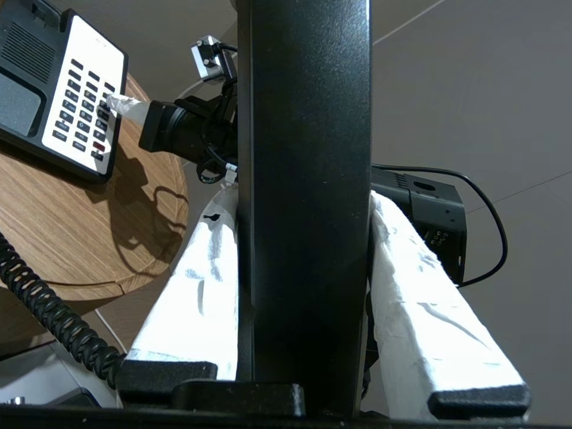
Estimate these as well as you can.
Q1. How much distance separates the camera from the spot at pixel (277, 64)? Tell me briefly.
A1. Depth: 10.4 cm.

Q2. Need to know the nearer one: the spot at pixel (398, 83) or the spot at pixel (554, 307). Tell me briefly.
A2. The spot at pixel (554, 307) is the nearer one.

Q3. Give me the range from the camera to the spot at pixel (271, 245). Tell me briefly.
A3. Somewhere near 10.9 cm.

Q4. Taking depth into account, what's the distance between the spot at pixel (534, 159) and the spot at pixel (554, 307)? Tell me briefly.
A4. I get 31.7 cm.

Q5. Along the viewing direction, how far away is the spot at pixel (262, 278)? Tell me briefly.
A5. Close to 11.0 cm.

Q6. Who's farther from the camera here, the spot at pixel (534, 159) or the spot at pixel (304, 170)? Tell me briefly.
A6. Farther: the spot at pixel (534, 159)

